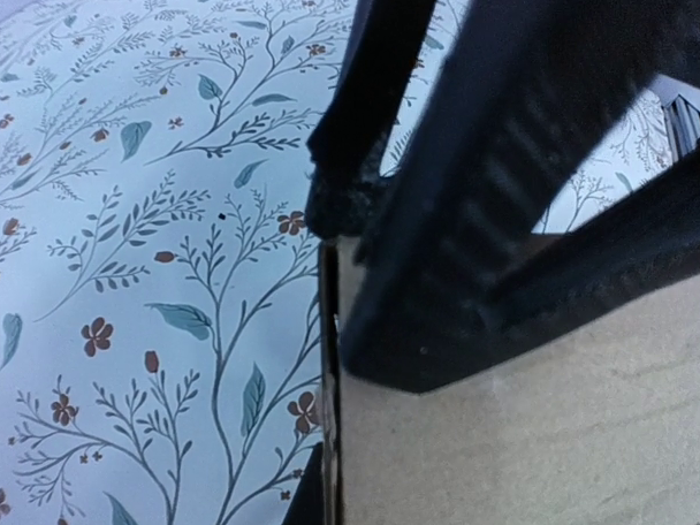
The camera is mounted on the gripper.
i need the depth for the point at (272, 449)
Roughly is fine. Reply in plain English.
About 14 cm from the camera.
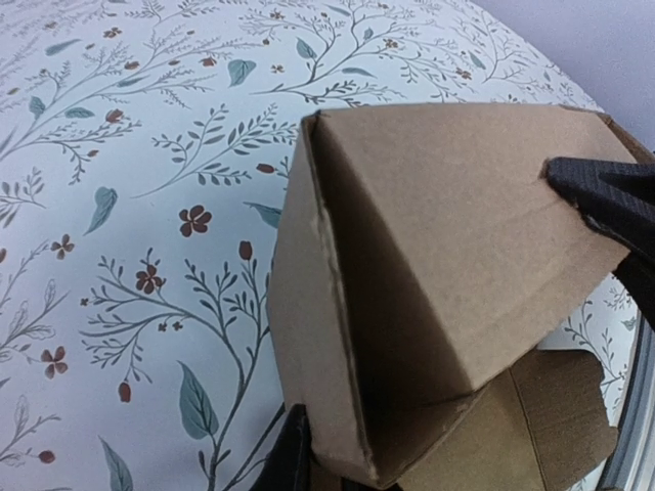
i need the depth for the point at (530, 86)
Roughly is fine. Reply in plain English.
About 33 cm from the camera.
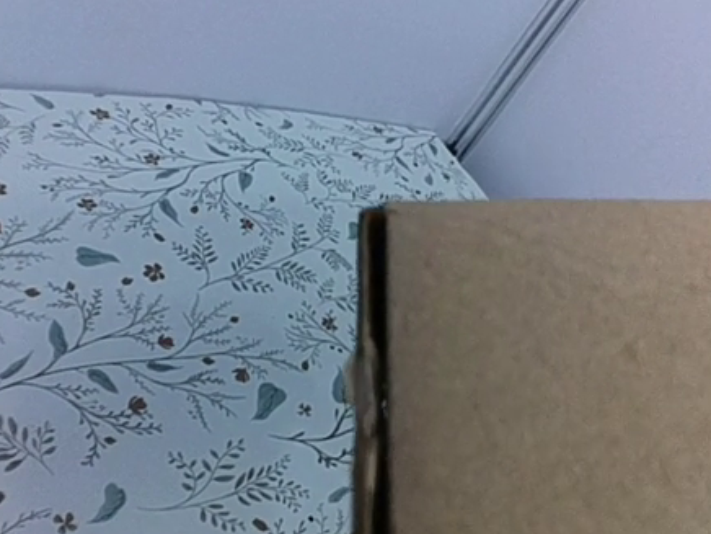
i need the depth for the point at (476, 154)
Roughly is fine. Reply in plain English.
About 85 cm from the camera.
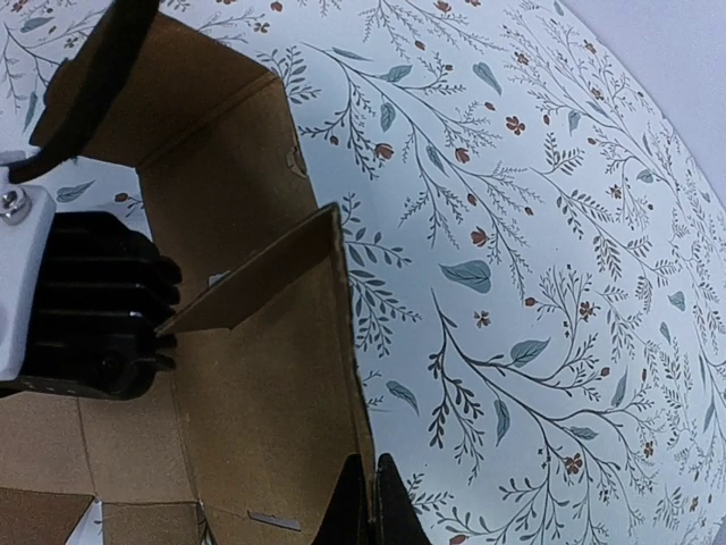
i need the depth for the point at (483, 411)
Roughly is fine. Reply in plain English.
About 21 cm from the camera.
